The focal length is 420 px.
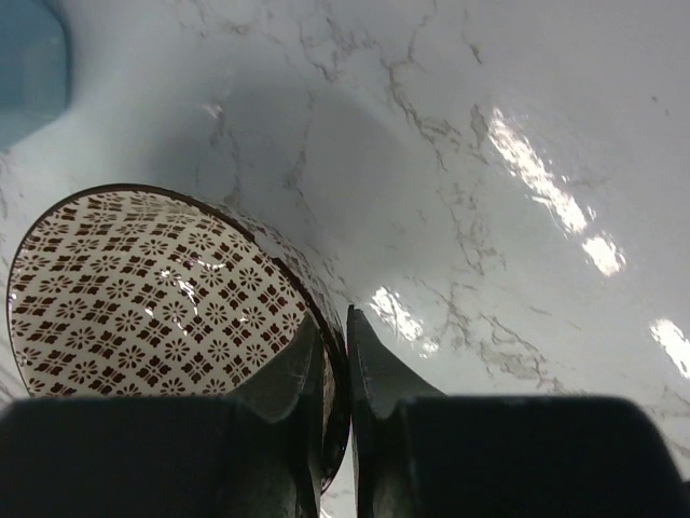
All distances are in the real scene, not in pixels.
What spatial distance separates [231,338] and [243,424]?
13.7 cm

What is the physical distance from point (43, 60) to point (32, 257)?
0.226 ft

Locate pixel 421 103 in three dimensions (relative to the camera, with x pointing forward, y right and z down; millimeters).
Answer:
(139, 26, -52)

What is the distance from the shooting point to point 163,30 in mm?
148

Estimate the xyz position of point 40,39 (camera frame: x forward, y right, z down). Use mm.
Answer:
(141, -102, -74)

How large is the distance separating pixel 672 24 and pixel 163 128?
0.553 feet

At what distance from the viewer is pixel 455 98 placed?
13.7 centimetres

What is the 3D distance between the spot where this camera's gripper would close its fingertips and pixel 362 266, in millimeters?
28

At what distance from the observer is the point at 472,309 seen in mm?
165

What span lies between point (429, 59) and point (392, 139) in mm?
27

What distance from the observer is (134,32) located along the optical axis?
150 millimetres

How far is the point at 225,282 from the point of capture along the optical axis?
0.534 feet

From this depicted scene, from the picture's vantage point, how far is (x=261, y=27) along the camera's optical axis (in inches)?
5.53

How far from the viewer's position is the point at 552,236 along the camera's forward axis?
5.81 inches

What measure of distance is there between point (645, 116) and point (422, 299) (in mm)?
94

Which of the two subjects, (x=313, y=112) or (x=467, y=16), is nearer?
(x=467, y=16)

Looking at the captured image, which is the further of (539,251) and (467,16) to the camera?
(539,251)

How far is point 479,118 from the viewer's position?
138 millimetres

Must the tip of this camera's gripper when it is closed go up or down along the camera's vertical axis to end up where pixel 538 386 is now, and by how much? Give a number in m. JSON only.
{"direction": "down", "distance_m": 0.031}

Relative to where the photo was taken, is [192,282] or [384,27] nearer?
[384,27]

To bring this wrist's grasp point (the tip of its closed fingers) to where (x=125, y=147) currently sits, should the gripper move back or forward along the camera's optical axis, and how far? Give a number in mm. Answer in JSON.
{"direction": "forward", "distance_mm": 19}

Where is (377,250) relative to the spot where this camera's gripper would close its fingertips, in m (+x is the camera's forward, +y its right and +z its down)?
(0.014, 0.015, -0.024)

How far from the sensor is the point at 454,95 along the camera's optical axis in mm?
137

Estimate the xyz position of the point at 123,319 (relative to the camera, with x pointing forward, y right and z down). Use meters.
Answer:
(0.159, -0.083, 0.023)

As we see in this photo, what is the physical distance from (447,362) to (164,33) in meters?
0.165
